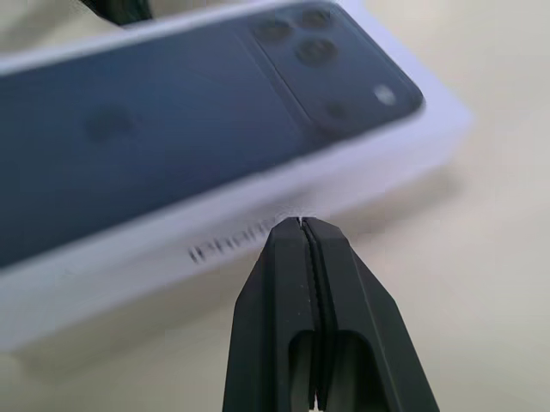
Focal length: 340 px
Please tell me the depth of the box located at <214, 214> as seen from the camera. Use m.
0.088 metres
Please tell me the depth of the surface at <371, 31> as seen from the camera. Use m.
0.129 metres
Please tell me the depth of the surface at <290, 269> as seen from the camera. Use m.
0.070 metres
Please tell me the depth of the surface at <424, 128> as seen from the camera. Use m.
0.111 metres
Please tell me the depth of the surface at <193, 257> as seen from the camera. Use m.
0.099 metres
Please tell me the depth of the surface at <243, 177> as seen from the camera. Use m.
0.098 metres
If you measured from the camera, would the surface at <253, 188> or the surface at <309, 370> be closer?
The surface at <309, 370>
